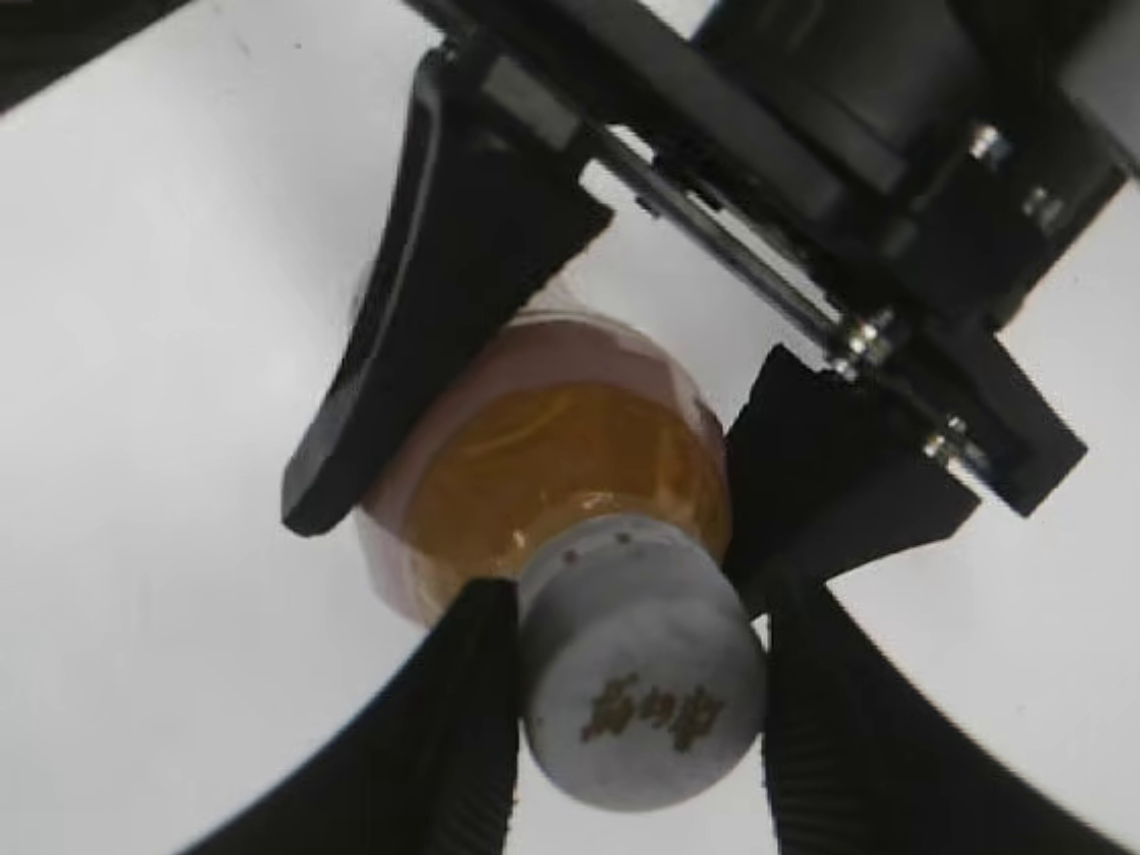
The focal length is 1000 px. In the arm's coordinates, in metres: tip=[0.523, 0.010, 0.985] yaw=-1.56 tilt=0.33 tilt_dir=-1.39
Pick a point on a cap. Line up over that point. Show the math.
Cap: pixel (642, 682)
Going straight down, the gripper lands at: (646, 660)
Error right in the picture ≈ -0.005 m
Error up in the picture ≈ 0.005 m (measured in the arm's xy plane; from this camera angle, the point appears below the landing spot)
Picture right, in the arm's axes = (cos(yaw), sin(yaw)) = (cos(-1.56), sin(-1.56)) = (0.011, -1.000)
Picture up, in the arm's axes = (-sin(yaw), cos(yaw)) = (1.000, 0.011)
Move = error right × picture right + error up × picture up = -0.005 × (0.011, -1.000) + 0.005 × (1.000, 0.011) = (0.005, 0.005) m
Goal = tip + move = (0.523, 0.010) + (0.005, 0.005) = (0.528, 0.015) m
Length of the move = √(0.005² + 0.005²) = 0.007 m
Lined up to begin with (within 0.02 m)? 0.007 < 0.02, so yes
